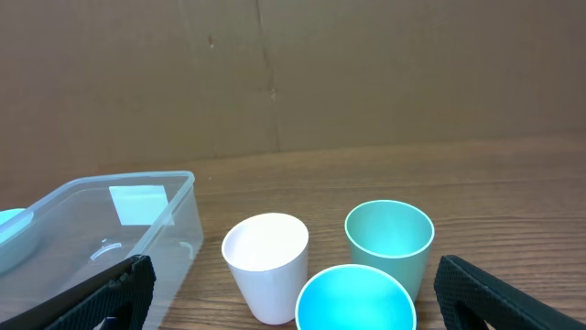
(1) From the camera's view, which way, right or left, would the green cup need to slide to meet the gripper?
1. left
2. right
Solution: 1
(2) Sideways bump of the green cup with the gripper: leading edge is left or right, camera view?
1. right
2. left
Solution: 1
